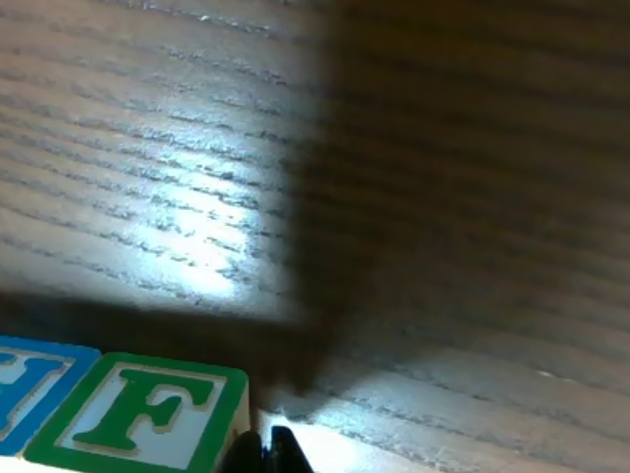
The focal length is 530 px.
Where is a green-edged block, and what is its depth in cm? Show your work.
Location: (184, 396)
Opposite edges: (60, 405), (229, 434)
Size in pixels = √((229 - 60)² + (434 - 405)²) = 171 px
Physical size ≈ 3.0 cm
Distance from the camera = focal length × physical size / size in pixels = 530 × 3.0 / 171 = 9.3 cm
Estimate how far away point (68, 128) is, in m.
0.09
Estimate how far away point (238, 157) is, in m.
0.08
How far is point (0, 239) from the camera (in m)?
0.10
